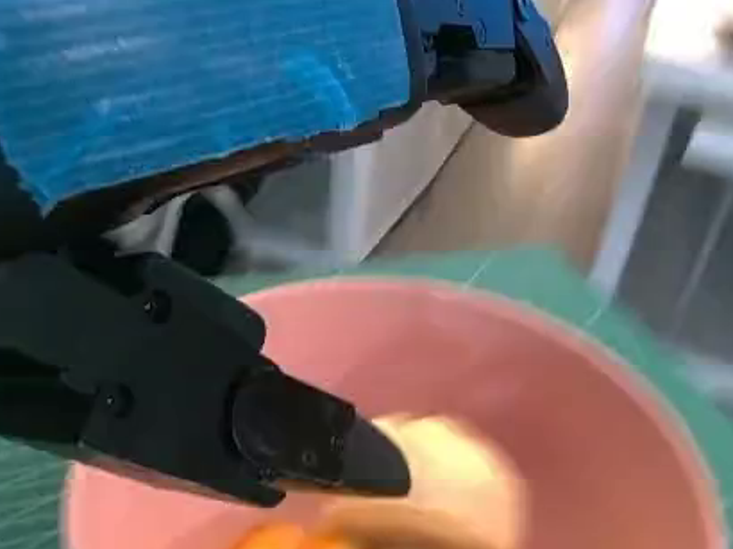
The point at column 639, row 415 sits 23.3 cm from the camera.
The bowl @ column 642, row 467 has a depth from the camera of 22.5 cm.
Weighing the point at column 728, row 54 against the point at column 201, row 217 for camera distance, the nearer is the point at column 728, row 54.
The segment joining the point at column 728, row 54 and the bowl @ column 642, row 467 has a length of 86.1 cm.
